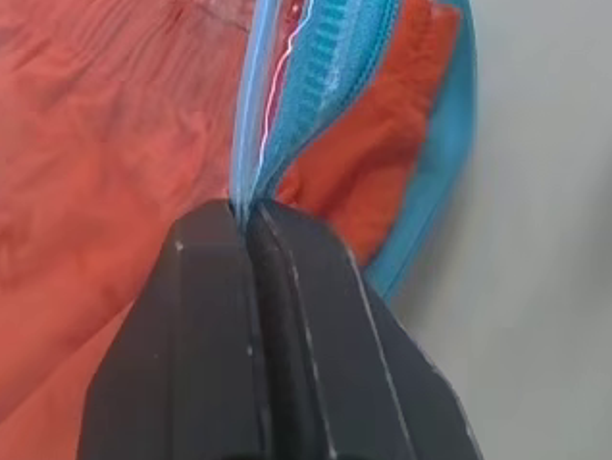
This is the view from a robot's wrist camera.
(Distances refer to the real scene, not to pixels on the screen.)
The Euclidean distance from the point at column 228, row 216 to the point at column 410, row 208 measures 9 cm.
In this image, the depth of the point at column 410, row 208 is roughly 17 cm.
Weighing the point at column 405, row 258 against the point at column 351, row 81 for camera distance, the nearer is the point at column 351, row 81.
Relative to the camera, the point at column 460, row 179 sits at a depth of 19 cm.
